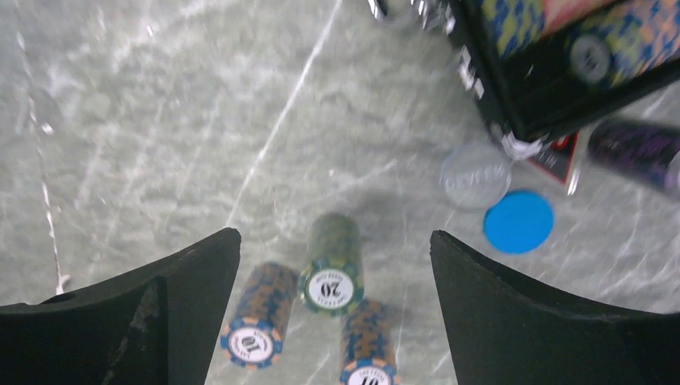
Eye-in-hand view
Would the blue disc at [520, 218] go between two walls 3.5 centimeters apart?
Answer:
no
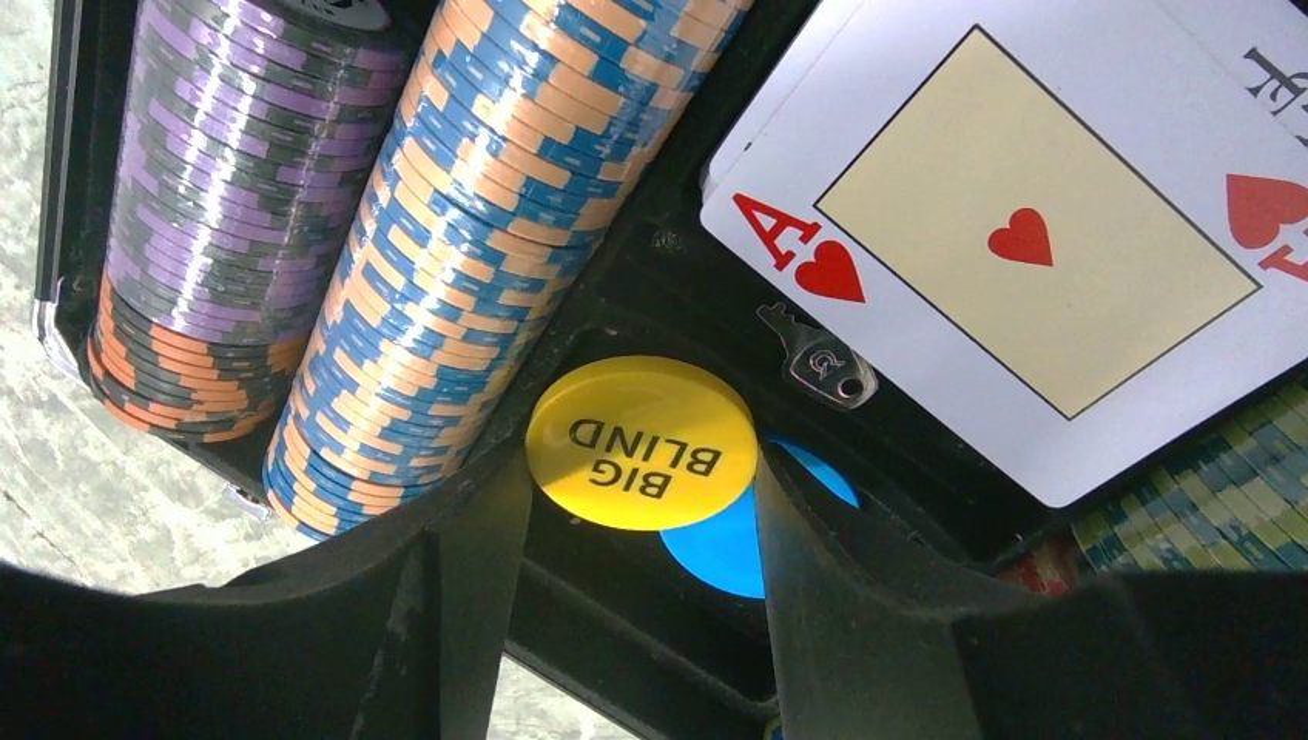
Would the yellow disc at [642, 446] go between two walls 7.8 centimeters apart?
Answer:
yes
